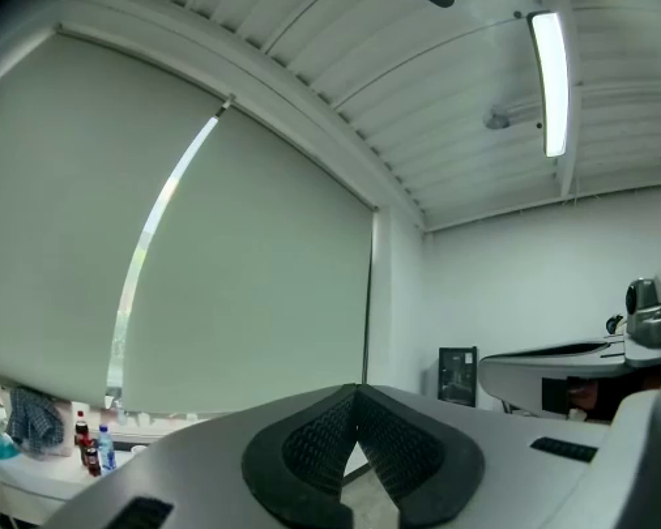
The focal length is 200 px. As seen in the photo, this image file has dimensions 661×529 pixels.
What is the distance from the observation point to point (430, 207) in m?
2.43

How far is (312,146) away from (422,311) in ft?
6.79

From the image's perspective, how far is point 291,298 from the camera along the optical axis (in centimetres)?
125.1

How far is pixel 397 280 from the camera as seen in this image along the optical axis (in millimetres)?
1846

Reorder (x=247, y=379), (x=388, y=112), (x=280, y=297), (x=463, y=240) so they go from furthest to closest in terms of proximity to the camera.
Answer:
1. (x=463, y=240)
2. (x=388, y=112)
3. (x=280, y=297)
4. (x=247, y=379)

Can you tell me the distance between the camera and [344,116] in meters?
1.55

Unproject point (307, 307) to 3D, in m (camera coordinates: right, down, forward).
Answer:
(-0.158, 0.291, 1.319)

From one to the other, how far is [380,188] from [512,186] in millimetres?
1624

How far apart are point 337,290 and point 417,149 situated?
5.149 feet

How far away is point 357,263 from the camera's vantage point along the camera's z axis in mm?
1785

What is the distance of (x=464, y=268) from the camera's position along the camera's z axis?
2.14 m

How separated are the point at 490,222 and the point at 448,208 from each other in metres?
0.59

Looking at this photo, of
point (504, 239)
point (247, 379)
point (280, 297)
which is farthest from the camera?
point (504, 239)

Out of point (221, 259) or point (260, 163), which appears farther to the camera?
point (260, 163)

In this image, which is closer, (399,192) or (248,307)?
(248,307)

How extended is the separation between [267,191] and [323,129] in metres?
0.76

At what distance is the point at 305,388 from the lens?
3.774 feet

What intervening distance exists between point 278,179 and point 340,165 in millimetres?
644

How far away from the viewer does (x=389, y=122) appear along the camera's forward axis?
151.1 cm

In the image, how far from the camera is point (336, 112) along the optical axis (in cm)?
152.4

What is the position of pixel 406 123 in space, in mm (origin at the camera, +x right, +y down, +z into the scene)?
(633, -1264, 1482)

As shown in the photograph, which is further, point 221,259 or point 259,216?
point 259,216

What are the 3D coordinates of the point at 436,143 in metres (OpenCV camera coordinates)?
(0.971, -1.186, 1.577)
